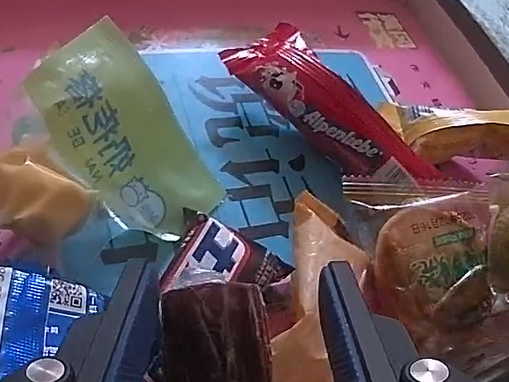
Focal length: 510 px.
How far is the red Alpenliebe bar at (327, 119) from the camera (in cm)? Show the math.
True size: about 2.8 cm
Opposite edges: (308, 139), (357, 89)
Size in pixels = sqrt((357 - 308)^2 + (139 - 89)^2) = 70 px
Depth = focal length * true size / size in pixels = 510 * 2.8 / 70 = 20.4 cm
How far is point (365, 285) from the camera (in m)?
0.163
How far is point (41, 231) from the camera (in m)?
0.133
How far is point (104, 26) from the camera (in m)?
0.165
